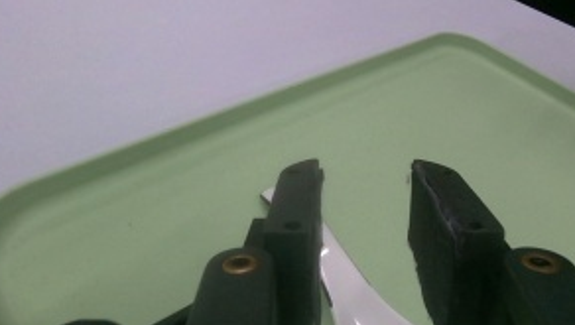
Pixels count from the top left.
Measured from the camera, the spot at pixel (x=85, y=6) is 12 inches away.
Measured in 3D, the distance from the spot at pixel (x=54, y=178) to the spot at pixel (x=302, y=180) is 5 inches.
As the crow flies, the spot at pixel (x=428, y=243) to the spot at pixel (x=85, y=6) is 12 inches.
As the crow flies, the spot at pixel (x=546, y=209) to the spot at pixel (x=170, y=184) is 8 inches.
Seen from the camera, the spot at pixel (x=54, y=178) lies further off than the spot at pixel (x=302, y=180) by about 3 inches.
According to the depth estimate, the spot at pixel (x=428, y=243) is 3 inches from the camera.
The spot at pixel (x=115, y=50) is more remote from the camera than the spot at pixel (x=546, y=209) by 2 inches.
